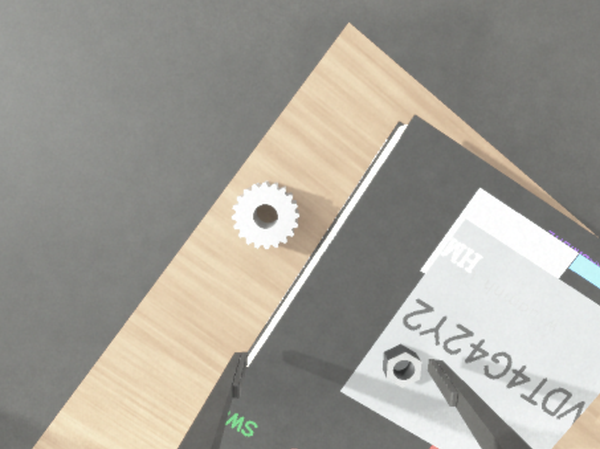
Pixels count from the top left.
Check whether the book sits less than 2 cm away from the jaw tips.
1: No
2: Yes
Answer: 1
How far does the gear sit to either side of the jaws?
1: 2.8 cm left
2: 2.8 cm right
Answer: 1
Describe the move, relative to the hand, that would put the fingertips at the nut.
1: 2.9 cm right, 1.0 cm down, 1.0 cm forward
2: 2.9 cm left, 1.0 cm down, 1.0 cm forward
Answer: 1
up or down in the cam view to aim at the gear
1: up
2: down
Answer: 1
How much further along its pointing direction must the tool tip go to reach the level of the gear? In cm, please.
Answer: 1.8 cm
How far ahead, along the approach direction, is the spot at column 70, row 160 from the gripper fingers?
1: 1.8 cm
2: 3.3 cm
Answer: 2
